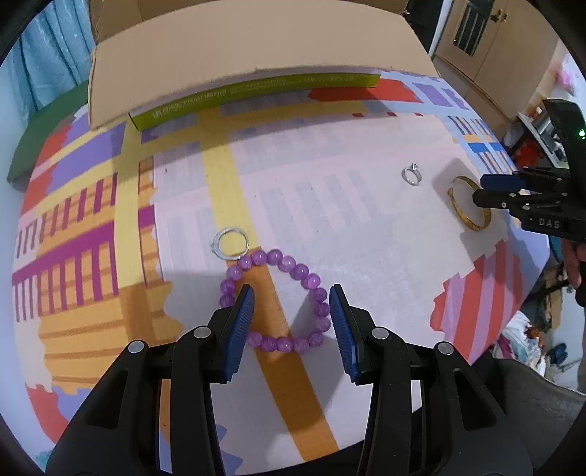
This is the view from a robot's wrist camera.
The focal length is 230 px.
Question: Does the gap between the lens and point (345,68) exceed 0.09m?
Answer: Yes

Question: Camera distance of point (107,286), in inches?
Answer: 5.1in, roughly.

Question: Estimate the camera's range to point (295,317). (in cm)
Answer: I'd say 13.6cm.

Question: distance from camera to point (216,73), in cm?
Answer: 10.6cm from the camera.

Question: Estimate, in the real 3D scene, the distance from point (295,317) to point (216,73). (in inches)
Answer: I get 6.4in.

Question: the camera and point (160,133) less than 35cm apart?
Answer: Yes

